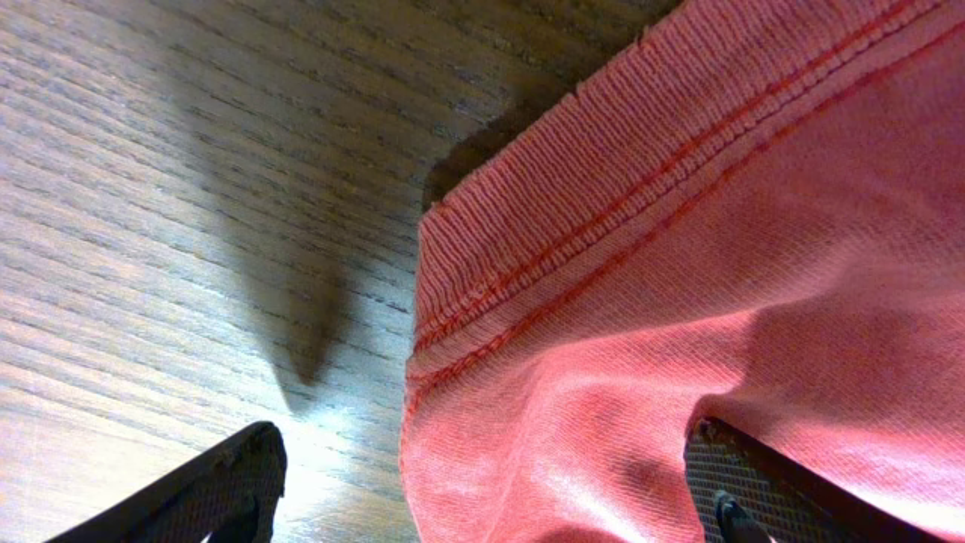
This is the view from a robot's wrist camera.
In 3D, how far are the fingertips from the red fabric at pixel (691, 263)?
5.2 cm from the fingertips.
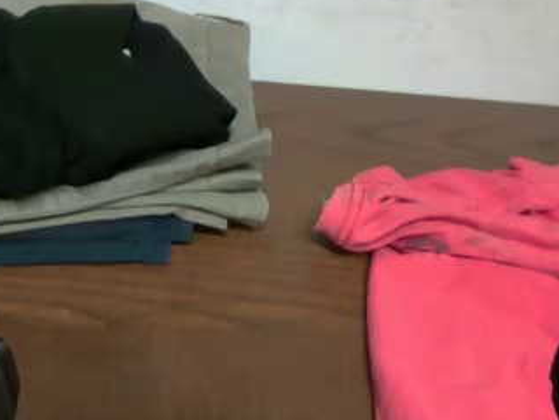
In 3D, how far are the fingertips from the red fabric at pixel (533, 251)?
34.4 cm from the fingertips.
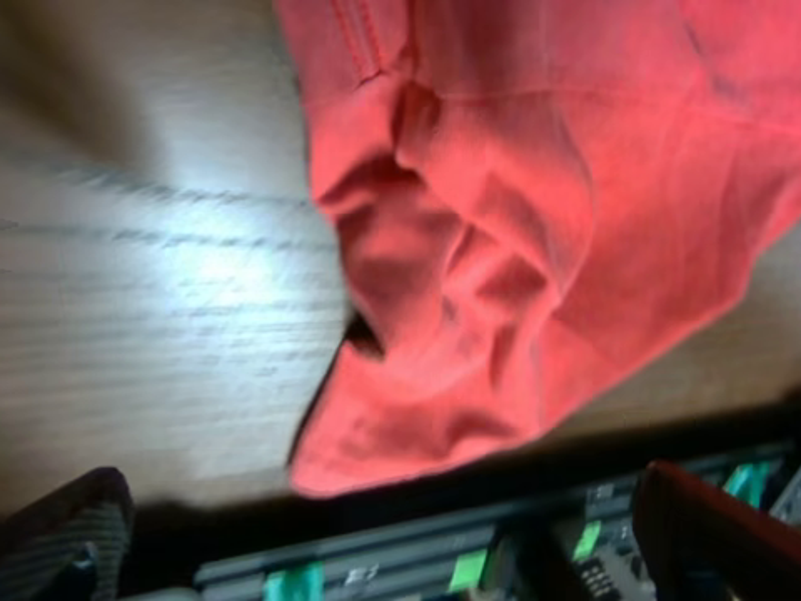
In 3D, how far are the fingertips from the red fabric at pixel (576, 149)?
12.0 cm from the fingertips.
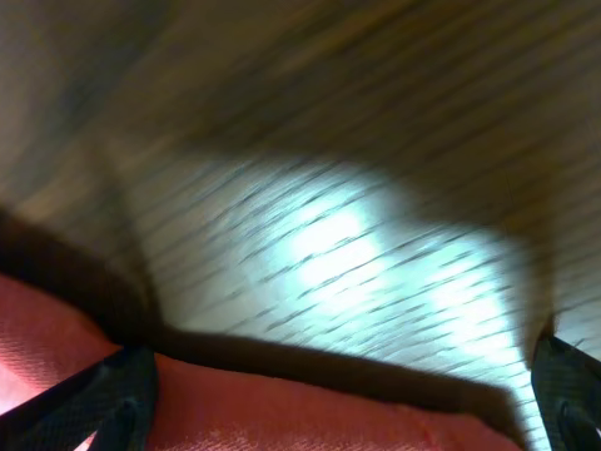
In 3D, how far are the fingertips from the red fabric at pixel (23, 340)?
7.0 cm from the fingertips.
